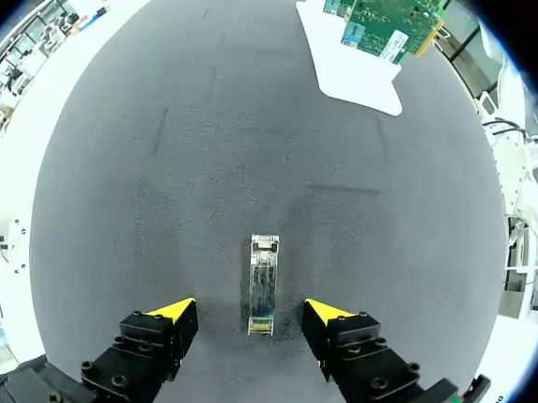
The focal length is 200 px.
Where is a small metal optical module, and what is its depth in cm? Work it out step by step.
Location: (263, 286)
Endpoints: (249, 284), (275, 285)
Span in pixels = √((275 − 249)² + (285 − 284)²) = 26 px
True span ≈ 1.4 cm
Depth = focal length × true span / span in pixels = 200 × 1.4 / 26 = 10.8 cm
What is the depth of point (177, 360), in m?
0.074
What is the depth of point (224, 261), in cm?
10.8
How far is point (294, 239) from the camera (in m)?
0.110
